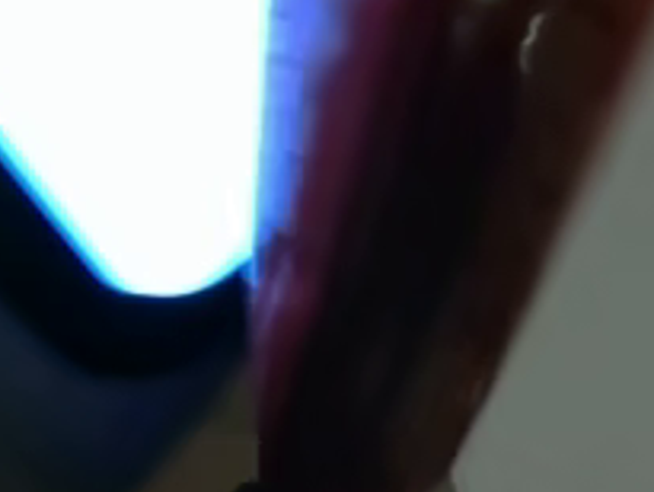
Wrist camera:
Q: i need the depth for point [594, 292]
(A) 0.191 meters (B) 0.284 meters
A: (B)
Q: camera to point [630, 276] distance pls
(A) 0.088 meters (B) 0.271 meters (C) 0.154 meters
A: (B)
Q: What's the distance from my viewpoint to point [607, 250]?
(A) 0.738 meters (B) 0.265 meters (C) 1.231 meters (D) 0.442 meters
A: (B)
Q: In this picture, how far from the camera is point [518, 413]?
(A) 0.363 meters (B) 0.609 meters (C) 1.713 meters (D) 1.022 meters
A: (A)
